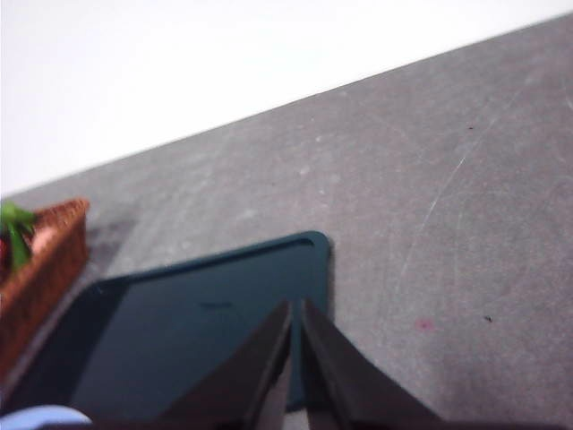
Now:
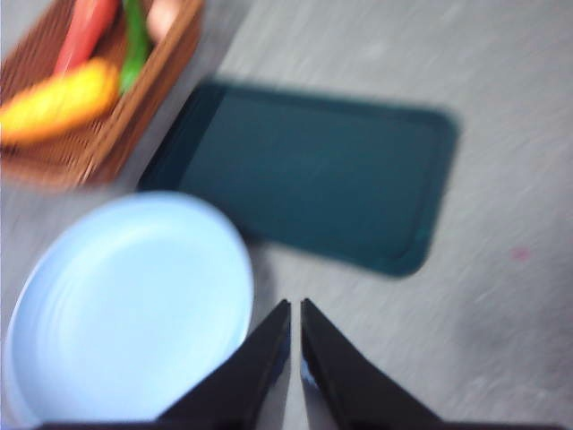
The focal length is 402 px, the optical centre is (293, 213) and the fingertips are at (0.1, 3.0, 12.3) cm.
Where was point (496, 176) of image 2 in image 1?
[373, 267]
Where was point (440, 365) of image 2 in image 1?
out of view
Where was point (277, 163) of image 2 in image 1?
[159, 328]
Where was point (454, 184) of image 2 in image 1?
[337, 289]
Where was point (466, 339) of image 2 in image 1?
out of view
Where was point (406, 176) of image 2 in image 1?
[289, 294]
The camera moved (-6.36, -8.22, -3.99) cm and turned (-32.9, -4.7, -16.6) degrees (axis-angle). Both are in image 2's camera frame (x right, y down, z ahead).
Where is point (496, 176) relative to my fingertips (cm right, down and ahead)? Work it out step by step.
Same point in image 1: (373, 267)
Lens distortion: small
Corrected for the turn = (373, 267) rotated by (32.9, 4.7, 16.6) degrees = (431, 55)
Shift in y = 55 − 176 = -121 px
Pixels from centre = 55 − 213 = -158 px
Depth = (focal length × move down − pixels from centre × move ahead) ÷ shift = (402 × (-8.22) − (-158) × (-3.99)) ÷ (-121) = (-3304.44 − 630.42) ÷ (-121) = -3934.86 ÷ (-121) = 32.5 cm
Right of the camera ≈ 16.2 cm
Down from the camera ≈ -3.0 cm
From the fingertips = (right, down, depth) − fingertips = (16.2, -3.0, 32.5) − (0.1, 3.0, 12.3) = (16.1, -6.0, 20.2) cm
Is that point where the fingertips would close? no
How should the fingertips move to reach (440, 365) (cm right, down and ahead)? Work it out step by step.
Same point in image 1: out of view, so can't triangulate
Depth ≈ 26.9 cm
Right of the camera ≈ 9.8 cm
Down from the camera ≈ 10.0 cm
From the fingertips = (right, down, depth) − fingertips = (9.8, 10.0, 26.9) − (0.1, 3.0, 12.3) = (9.7, 7.0, 14.6) cm
Is that point where the fingertips would close? no
